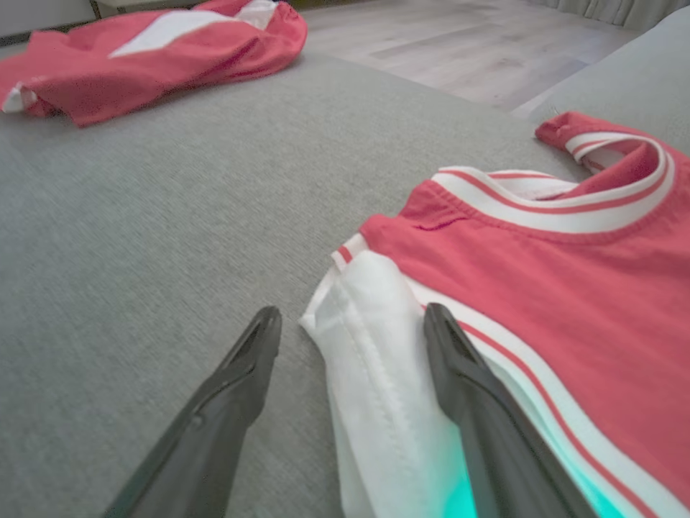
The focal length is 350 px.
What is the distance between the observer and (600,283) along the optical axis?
14.0 cm

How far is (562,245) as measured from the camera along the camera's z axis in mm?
157

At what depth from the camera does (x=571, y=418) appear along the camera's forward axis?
10.1 centimetres

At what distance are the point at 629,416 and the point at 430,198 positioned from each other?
11.4cm

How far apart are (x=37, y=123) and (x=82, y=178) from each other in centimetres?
9.7

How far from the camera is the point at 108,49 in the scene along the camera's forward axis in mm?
295

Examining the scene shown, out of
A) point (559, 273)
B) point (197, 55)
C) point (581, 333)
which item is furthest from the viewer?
point (197, 55)

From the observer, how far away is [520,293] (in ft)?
0.444

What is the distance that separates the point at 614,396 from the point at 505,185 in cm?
11.1

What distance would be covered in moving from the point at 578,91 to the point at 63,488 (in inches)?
24.13

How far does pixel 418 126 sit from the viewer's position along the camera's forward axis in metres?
0.262

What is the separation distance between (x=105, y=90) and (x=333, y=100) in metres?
0.158

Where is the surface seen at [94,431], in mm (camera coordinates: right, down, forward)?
(-84, 58, 113)

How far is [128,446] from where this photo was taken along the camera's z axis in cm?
10.9

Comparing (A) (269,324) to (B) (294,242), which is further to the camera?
(B) (294,242)

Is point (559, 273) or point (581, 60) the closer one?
point (559, 273)

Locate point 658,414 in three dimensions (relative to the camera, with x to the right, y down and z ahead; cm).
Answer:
(9.7, 4.7, 10.2)

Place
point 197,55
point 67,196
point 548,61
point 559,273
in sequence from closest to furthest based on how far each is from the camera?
point 559,273 < point 67,196 < point 197,55 < point 548,61

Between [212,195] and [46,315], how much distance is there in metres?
0.092

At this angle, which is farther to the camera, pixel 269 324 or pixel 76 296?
pixel 76 296

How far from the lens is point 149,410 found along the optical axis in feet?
0.382

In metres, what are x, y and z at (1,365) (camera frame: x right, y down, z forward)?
(-0.134, 0.041, 0.131)

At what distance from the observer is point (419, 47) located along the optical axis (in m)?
1.790
